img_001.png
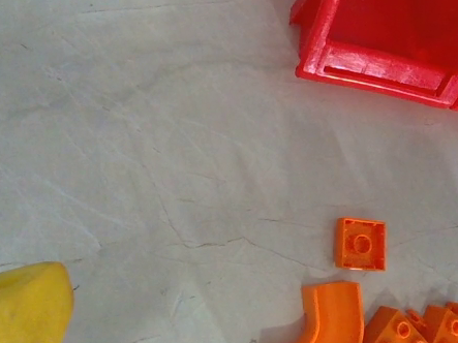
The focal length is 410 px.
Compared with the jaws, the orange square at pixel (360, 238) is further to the right in the image.
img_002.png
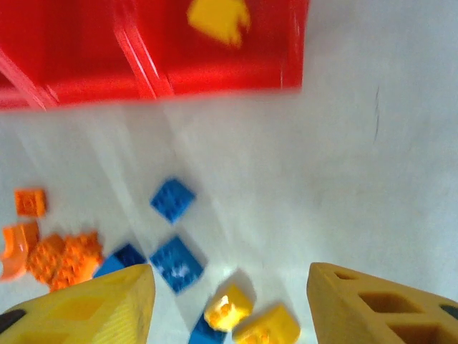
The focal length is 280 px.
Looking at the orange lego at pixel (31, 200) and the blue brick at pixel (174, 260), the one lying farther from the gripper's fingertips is the orange lego.
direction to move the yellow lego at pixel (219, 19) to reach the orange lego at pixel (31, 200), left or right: left
